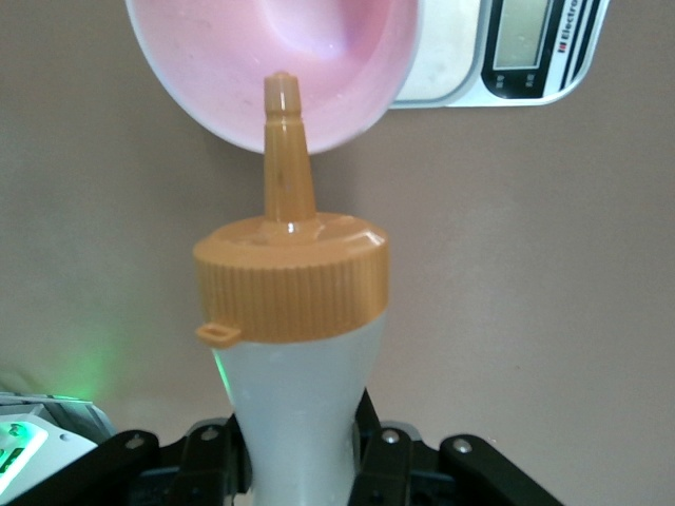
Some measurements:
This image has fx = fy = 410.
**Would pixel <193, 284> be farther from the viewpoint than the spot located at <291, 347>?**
Yes

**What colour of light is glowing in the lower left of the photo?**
Green

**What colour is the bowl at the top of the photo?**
The bowl is pink.

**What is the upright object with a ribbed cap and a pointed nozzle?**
A squeeze bottle

